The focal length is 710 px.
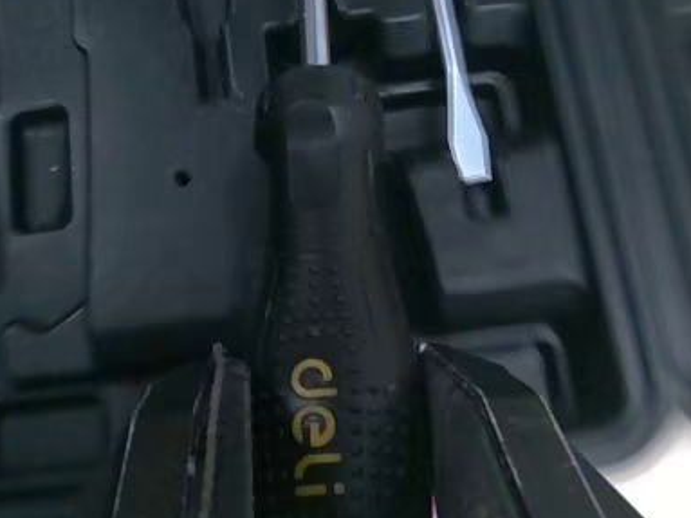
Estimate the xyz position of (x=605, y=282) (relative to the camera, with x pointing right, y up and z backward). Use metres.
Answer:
(0.050, -0.005, -0.143)

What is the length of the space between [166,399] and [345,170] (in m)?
0.041

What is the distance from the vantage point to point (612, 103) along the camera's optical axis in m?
0.152

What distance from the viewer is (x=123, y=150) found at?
0.494 feet

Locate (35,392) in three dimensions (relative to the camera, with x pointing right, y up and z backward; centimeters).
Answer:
(-6.5, -2.8, -14.3)

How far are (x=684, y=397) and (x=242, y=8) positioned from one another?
12.3 cm

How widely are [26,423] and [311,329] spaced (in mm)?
85

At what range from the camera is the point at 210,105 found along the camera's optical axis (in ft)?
0.505

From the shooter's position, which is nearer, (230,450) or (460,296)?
(230,450)

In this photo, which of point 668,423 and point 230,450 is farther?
point 668,423

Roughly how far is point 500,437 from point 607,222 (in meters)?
0.087

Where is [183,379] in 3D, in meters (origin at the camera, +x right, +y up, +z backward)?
(-0.019, -0.014, -0.082)

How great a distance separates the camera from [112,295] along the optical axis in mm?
142

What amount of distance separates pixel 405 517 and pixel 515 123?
9.9 cm

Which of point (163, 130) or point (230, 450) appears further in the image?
point (163, 130)

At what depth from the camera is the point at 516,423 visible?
74mm

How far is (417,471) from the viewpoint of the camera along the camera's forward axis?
8.8cm

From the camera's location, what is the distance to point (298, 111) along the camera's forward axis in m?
0.103

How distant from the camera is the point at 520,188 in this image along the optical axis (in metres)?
0.152

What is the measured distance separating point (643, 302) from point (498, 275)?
2.7 centimetres

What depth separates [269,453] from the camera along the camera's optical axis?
86 mm
